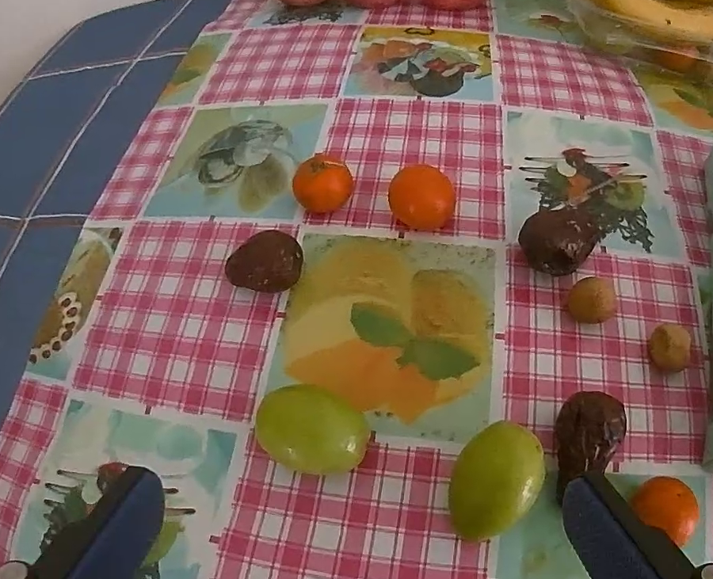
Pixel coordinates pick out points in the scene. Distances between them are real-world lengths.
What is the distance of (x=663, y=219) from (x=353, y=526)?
0.874 feet

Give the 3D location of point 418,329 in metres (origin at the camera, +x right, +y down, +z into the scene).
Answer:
(0.032, 0.021, 0.251)

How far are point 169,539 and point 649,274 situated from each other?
300 mm

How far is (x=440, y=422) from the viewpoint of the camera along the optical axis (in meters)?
0.22

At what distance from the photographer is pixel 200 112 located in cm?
37.0

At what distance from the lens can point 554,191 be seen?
292 mm

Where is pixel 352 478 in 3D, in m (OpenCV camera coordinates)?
(-0.002, 0.088, 0.215)

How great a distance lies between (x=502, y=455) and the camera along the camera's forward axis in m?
0.18

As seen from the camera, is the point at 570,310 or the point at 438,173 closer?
the point at 570,310

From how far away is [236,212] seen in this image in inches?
12.07

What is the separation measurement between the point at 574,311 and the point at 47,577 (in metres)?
0.25

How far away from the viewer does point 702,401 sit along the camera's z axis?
0.690ft

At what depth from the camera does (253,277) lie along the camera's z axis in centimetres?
25.4

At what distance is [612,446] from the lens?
184mm

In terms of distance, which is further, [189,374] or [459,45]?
[459,45]

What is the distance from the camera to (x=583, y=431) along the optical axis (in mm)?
187

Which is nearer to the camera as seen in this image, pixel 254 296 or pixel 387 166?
pixel 254 296

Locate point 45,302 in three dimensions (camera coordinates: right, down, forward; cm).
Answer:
(-21.6, 0.5, 28.9)

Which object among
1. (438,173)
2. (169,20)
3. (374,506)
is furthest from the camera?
(169,20)

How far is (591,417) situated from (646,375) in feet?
0.21

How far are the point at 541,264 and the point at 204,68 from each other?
13.52 inches

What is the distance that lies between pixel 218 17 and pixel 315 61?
184 millimetres

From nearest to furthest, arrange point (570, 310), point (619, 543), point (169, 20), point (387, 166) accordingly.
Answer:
point (619, 543)
point (570, 310)
point (387, 166)
point (169, 20)
